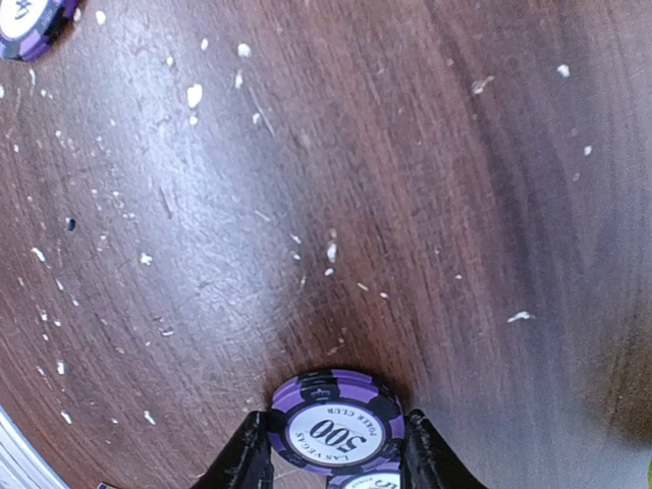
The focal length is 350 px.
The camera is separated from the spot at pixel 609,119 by 2.7 inches.
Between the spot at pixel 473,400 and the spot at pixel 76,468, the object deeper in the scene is the spot at pixel 76,468.
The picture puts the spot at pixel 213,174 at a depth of 3.0 inches.
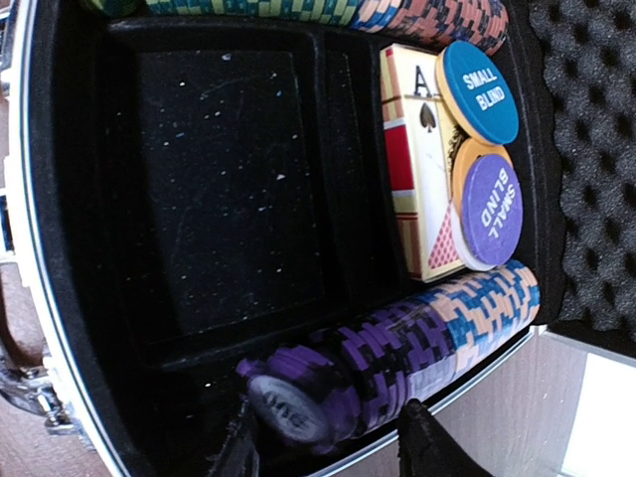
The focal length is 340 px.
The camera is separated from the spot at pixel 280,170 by 4.5 inches.
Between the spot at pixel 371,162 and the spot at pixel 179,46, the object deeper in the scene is the spot at pixel 371,162.
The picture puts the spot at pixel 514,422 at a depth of 9.4 inches.
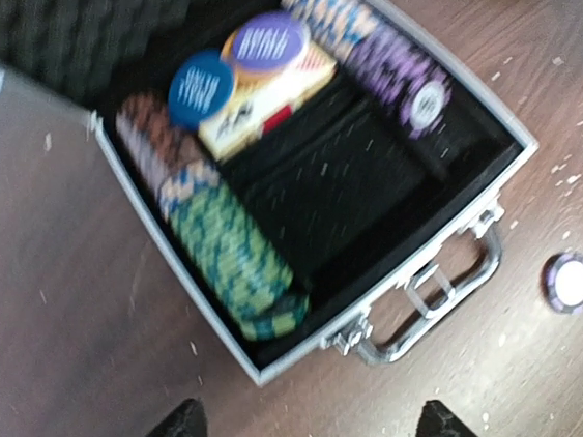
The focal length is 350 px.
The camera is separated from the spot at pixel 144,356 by 8.5 inches.
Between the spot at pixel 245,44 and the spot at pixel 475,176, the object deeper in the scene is the spot at pixel 245,44.
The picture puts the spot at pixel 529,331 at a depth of 6.8 inches.
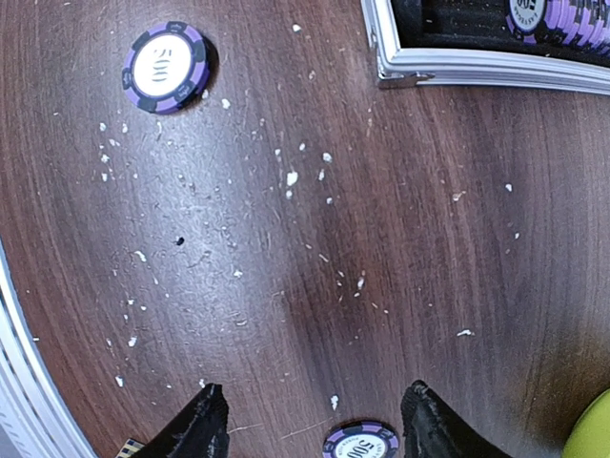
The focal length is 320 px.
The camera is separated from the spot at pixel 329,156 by 4.8 inches.
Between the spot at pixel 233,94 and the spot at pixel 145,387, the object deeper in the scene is the spot at pixel 145,387.
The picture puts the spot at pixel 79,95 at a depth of 4.7 inches.
